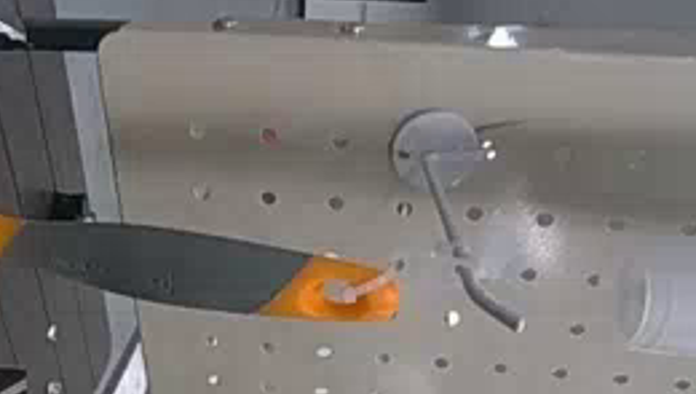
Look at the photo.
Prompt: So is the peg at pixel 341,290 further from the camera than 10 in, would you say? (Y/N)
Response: N.

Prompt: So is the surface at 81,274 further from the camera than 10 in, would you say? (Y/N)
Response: N.

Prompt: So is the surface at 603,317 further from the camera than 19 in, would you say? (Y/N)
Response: N.

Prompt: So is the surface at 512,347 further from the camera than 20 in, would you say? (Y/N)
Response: N.

